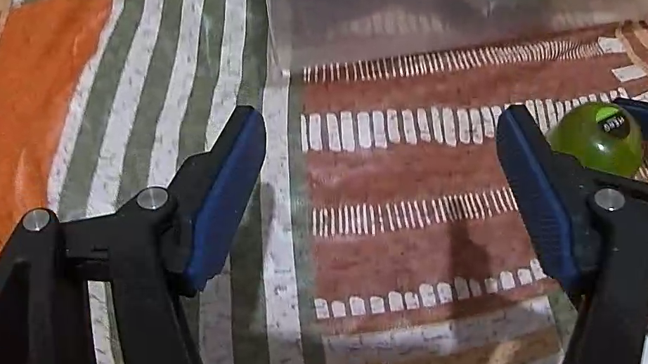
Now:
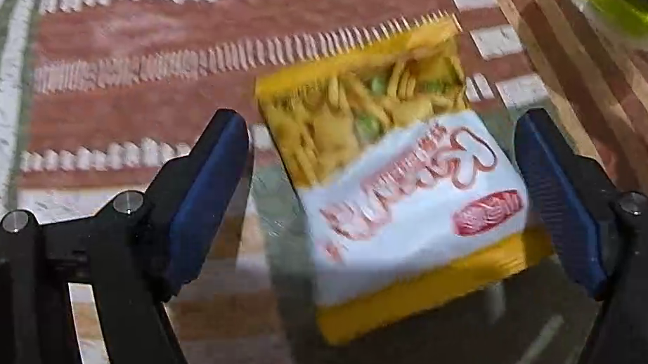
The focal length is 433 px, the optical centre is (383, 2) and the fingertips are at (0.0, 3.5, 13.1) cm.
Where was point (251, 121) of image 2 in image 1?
[516, 265]
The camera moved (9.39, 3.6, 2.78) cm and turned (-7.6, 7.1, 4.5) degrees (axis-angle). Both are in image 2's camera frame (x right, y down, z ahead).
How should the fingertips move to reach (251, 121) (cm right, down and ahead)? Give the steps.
In image 1: (516, 265)
Lens distortion: too large to triangulate
Depth by eye ≈ 13.4 cm
Right of the camera ≈ -4.3 cm
Down from the camera ≈ 3.9 cm
From the fingertips = (right, down, depth) - fingertips = (-4.3, 3.9, 13.4) - (0.0, 3.5, 13.1) = (-4.3, 0.4, 0.3) cm
Is that point where the fingertips would close? maybe
